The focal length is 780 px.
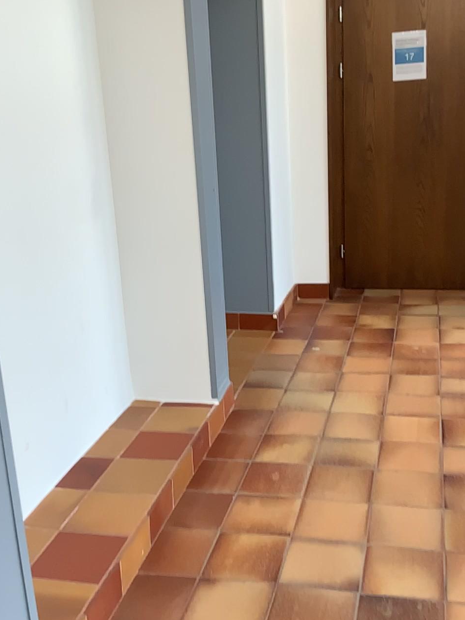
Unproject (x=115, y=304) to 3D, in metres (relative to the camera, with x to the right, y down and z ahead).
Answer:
(-0.50, -0.03, 3.39)

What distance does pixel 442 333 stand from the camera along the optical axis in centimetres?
458

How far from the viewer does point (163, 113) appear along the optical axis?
3166 millimetres

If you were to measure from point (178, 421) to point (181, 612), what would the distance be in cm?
118

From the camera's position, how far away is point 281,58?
14.9ft

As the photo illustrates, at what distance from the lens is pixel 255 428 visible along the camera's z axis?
3.48 metres

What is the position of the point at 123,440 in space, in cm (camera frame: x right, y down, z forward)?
(-45, 53, 321)

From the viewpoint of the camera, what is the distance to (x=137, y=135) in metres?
3.19

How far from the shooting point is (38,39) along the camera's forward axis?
2680 millimetres

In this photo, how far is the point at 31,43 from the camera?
262 centimetres

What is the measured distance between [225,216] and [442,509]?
2.38 metres

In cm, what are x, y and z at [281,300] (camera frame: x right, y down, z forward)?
(31, -6, 493)

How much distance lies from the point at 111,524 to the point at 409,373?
1.97 meters

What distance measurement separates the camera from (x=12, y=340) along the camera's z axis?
8.14 ft

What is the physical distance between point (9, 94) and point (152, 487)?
141 centimetres

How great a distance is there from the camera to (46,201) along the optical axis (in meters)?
2.75

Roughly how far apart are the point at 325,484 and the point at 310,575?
0.58 m

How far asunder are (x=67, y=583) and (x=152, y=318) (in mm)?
1393
